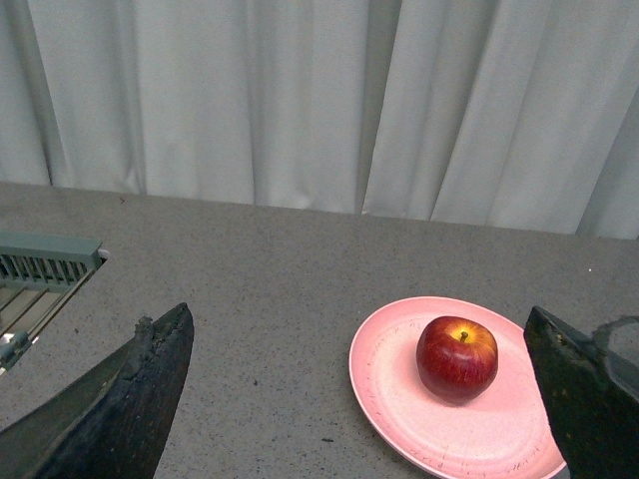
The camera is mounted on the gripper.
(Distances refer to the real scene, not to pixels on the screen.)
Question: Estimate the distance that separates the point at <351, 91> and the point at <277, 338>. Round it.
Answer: about 39 centimetres

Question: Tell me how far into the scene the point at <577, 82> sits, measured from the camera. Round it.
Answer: about 59 centimetres

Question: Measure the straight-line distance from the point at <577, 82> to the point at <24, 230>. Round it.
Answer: about 89 centimetres

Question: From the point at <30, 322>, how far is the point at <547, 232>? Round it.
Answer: about 85 centimetres

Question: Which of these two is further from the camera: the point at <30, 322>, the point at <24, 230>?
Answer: the point at <24, 230>

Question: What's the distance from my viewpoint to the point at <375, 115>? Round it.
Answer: about 65 centimetres

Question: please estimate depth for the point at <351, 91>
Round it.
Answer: about 62 centimetres

